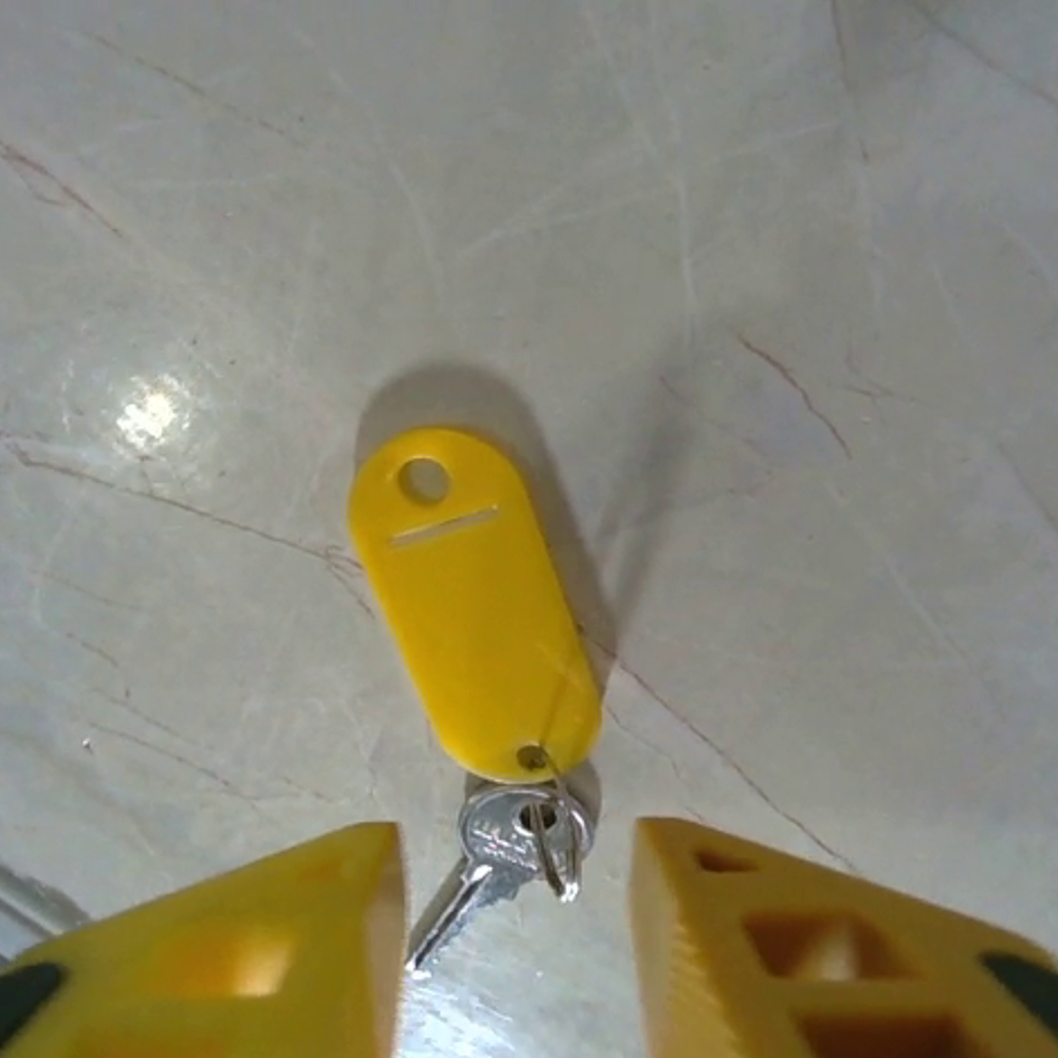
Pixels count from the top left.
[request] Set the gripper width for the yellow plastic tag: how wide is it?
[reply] The breadth of the yellow plastic tag is about 2.2 centimeters.
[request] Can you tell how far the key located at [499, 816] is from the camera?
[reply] The camera is separated from the key located at [499, 816] by 12.2 centimeters.
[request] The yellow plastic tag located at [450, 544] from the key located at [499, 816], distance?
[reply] Straight-line distance, the yellow plastic tag located at [450, 544] to the key located at [499, 816]: 4.2 centimeters.
